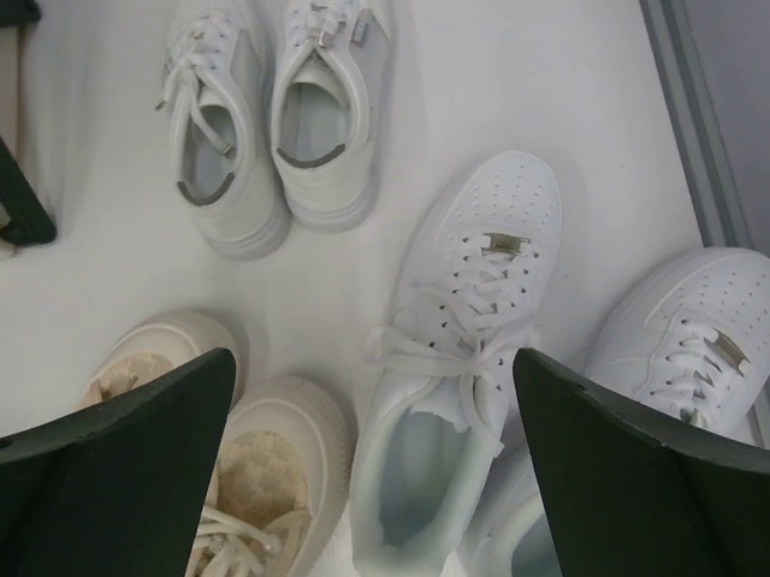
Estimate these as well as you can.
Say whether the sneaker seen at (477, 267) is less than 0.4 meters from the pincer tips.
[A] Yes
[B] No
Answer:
[A]
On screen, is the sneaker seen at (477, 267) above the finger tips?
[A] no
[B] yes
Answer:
[B]
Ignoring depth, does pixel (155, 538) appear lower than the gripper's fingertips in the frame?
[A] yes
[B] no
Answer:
[A]
